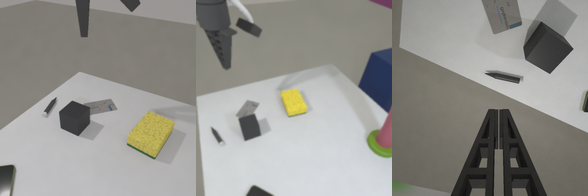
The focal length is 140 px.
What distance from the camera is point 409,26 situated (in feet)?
0.90

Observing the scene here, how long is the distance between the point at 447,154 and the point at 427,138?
48.4cm

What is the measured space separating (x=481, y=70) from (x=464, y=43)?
0.213ft

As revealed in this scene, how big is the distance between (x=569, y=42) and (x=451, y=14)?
218 millimetres

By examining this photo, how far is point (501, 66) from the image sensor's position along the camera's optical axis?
1.007ft

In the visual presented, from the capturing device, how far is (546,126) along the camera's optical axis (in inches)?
67.93

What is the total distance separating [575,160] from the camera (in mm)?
2216

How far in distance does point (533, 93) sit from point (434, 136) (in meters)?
2.06

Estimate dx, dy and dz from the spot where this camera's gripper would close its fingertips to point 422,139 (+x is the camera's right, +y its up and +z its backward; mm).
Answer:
(-996, -599, -2093)

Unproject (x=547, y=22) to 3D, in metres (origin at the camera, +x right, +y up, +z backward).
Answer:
(0.099, 0.131, -0.241)

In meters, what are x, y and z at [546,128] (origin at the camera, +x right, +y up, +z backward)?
(0.708, -0.380, -1.756)

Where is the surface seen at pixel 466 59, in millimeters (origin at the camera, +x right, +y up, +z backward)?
(-50, 81, -306)

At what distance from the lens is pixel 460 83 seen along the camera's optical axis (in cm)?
143.5

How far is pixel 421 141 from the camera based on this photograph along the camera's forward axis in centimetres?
223.1

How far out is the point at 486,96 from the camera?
1505 millimetres

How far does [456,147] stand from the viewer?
7.477 feet

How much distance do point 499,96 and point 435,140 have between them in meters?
1.31

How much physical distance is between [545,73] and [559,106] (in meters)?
0.11

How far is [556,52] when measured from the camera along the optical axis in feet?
0.72
